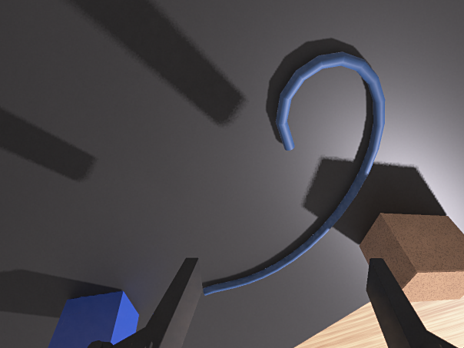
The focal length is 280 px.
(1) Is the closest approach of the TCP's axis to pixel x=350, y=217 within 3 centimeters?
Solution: nope
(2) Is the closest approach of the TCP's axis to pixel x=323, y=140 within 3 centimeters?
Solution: nope
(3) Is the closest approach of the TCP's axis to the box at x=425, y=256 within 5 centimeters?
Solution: nope
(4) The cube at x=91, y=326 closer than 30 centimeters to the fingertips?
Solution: yep
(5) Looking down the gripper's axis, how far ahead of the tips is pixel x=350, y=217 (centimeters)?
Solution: 6.2
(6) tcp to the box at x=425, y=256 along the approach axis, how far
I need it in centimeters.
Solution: 3.4
